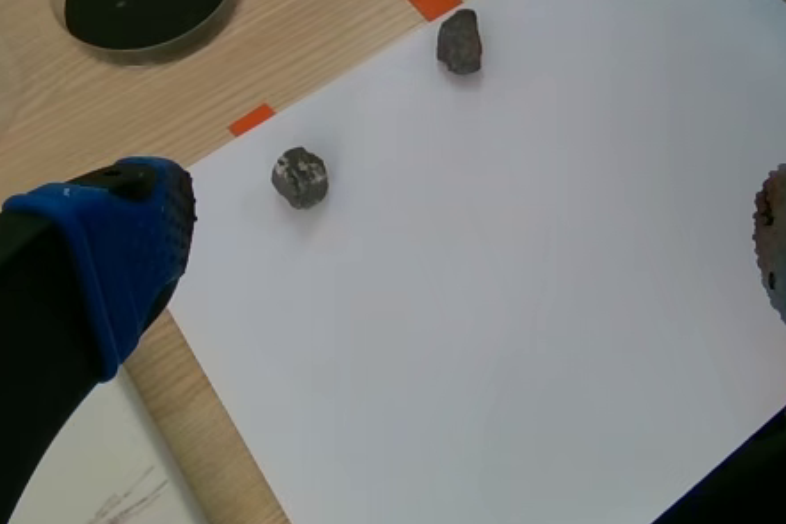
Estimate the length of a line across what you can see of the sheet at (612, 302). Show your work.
True size ≈ 17.5 cm
Opposite edges: (477, 77), (711, 467)
Apparent size = sqrt((711 - 477)^2 + (467 - 77)^2) = 455 px
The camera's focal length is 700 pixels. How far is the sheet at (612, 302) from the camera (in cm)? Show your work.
Distance from the camera = focal length * true size / apparent size = 700 * 17.5 / 455 = 26.9 cm
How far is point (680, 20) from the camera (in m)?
0.316
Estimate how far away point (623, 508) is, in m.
0.228
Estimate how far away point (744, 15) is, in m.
0.317
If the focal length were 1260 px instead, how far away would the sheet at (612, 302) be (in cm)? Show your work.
Distance from the camera = focal length * true size / apparent size = 1260 * 17.5 / 455 = 48.5 cm
